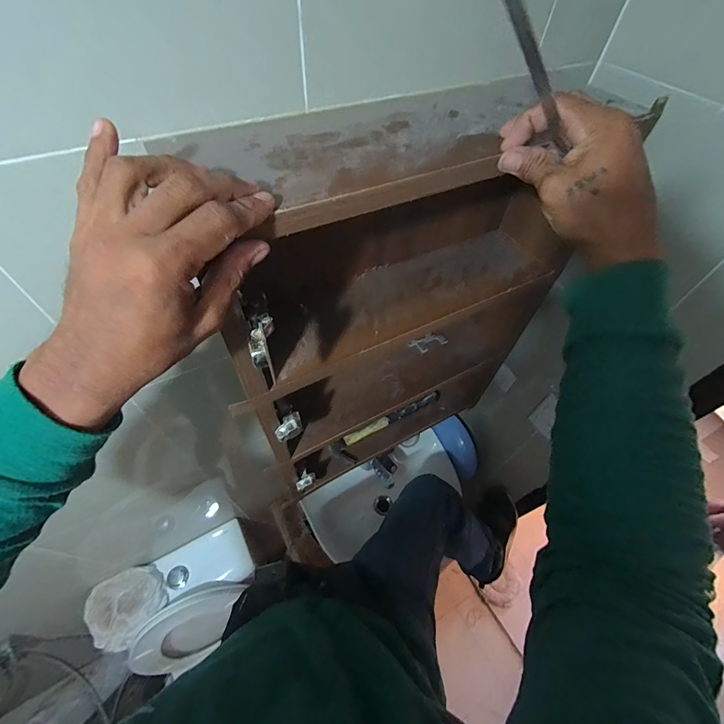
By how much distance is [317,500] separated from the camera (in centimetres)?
98.6

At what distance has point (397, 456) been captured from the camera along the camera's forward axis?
110.0 centimetres

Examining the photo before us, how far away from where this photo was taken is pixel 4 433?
0.664 feet

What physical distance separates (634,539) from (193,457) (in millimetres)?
1475

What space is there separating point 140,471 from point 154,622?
68.5 centimetres

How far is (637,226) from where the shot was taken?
25.7 centimetres

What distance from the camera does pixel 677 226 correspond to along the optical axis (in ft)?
1.51

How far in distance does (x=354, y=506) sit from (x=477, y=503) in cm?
38.2

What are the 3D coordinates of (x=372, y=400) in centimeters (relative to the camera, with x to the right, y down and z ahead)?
(1.9, 6.9, 63.7)

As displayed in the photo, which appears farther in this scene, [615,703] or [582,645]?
[582,645]

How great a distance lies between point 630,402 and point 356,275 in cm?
36.3

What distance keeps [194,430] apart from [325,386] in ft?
3.28

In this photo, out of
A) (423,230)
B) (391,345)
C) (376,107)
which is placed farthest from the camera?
(391,345)

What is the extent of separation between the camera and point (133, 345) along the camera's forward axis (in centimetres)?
20.3

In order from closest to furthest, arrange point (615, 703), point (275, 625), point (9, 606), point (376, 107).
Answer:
point (615, 703) → point (376, 107) → point (275, 625) → point (9, 606)

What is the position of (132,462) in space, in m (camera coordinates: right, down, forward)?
(-0.869, 0.380, 1.340)

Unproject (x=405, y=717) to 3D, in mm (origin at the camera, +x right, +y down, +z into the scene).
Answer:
(29, 236, 235)

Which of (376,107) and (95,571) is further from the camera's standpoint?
(95,571)

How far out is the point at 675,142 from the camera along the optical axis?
429 mm

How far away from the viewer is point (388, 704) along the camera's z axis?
0.827 ft

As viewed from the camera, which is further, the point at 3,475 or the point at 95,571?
the point at 95,571

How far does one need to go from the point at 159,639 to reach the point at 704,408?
1167 millimetres

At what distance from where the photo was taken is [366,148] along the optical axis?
0.998 ft
